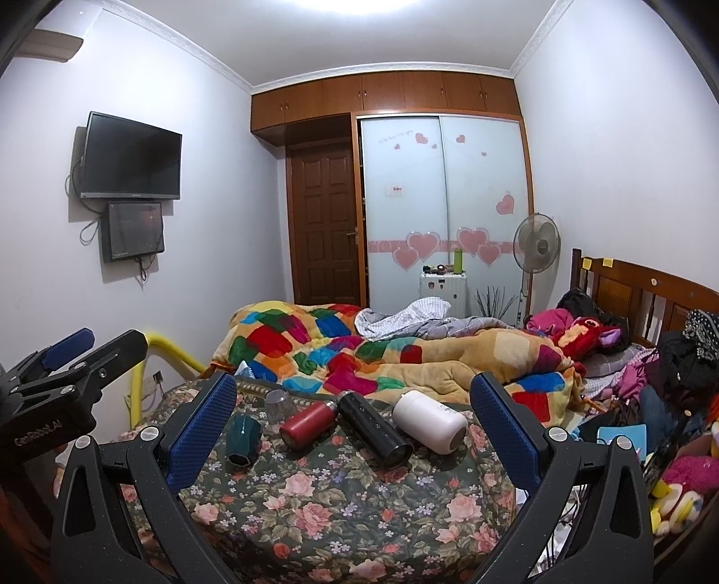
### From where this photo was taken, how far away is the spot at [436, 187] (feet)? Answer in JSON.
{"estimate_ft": 7.0}

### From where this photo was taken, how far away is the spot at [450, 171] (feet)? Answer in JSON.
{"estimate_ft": 6.8}

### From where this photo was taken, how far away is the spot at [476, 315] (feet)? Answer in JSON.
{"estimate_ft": 7.4}

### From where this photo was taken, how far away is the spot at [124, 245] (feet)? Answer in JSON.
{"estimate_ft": 3.3}

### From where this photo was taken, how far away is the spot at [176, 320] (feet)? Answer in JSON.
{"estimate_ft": 4.9}

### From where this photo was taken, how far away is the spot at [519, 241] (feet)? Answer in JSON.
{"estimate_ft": 5.2}

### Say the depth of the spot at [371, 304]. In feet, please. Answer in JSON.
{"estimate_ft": 8.1}

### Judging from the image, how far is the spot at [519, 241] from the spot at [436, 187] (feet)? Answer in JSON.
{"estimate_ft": 2.9}

